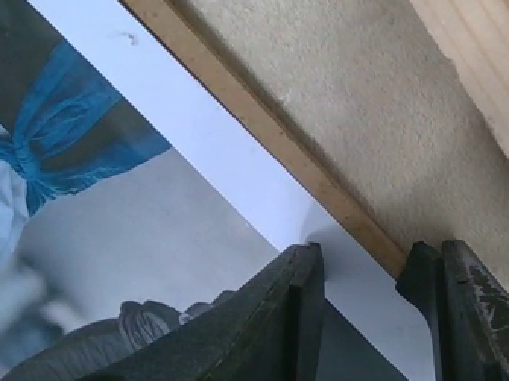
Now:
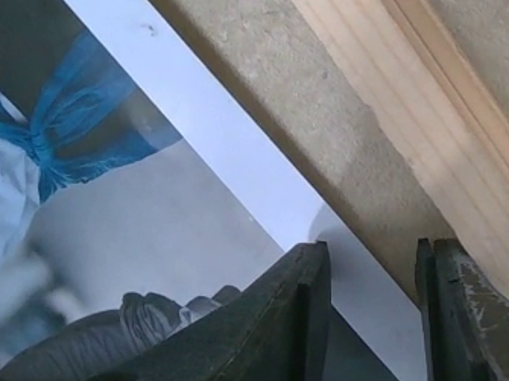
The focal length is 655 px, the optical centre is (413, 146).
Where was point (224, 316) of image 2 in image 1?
on the gripper
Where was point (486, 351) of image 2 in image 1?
on the gripper
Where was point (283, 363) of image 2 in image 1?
on the gripper
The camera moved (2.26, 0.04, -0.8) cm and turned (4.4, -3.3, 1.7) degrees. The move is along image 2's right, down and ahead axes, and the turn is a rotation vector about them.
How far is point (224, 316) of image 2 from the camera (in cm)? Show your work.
Same point in image 1: it moves with the camera, so can't triangulate
Estimated depth ≈ 9.7 cm
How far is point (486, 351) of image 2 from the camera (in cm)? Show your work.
Same point in image 1: it moves with the camera, so can't triangulate
Estimated depth ≈ 8.3 cm
